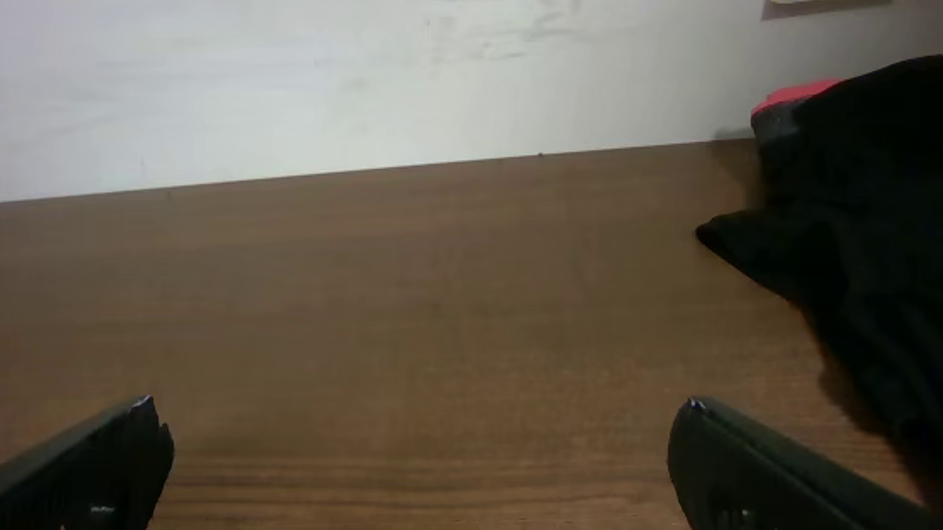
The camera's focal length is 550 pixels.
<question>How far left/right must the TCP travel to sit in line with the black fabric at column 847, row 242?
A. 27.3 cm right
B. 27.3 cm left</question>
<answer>A. 27.3 cm right</answer>
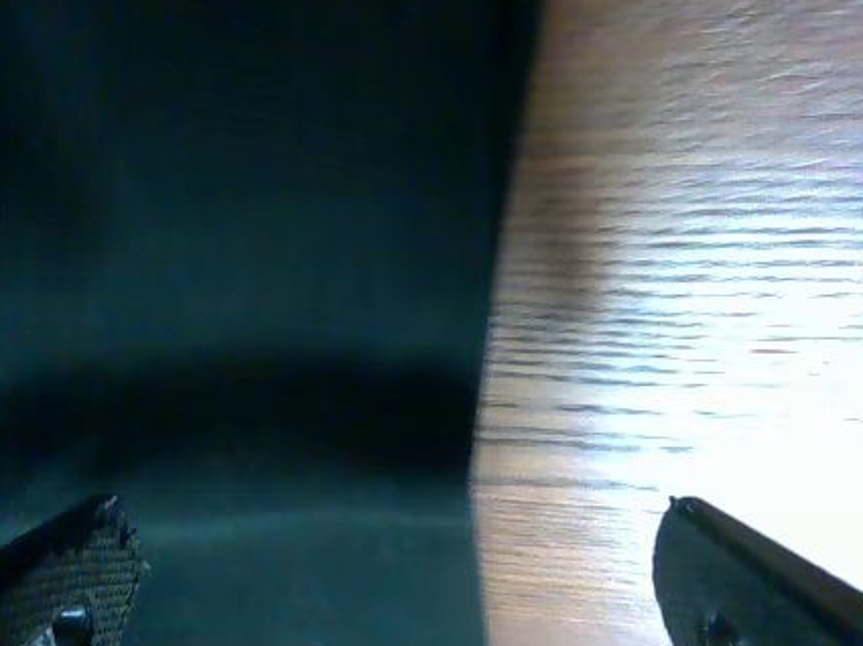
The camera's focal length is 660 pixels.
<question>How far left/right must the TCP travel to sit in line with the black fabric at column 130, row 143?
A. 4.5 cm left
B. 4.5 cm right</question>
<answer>A. 4.5 cm left</answer>
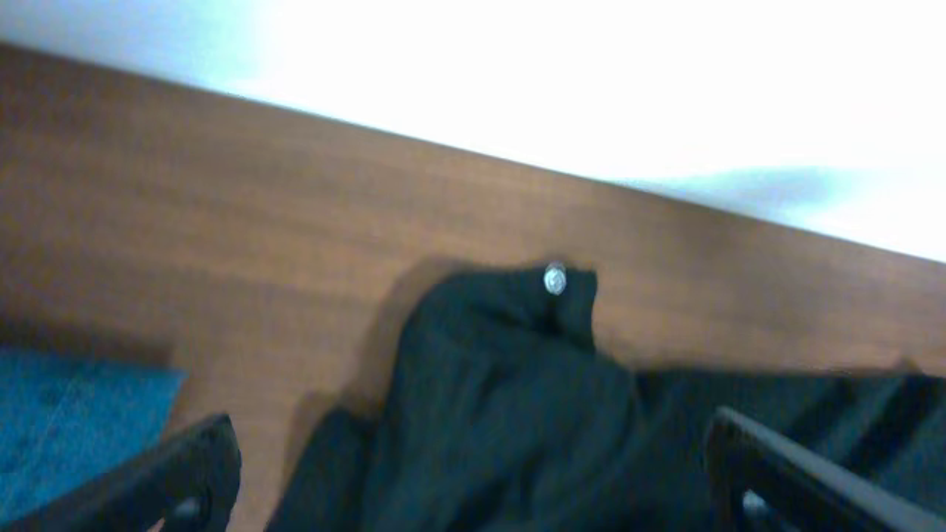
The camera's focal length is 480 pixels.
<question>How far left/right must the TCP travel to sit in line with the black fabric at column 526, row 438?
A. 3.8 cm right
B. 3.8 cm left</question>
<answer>A. 3.8 cm right</answer>
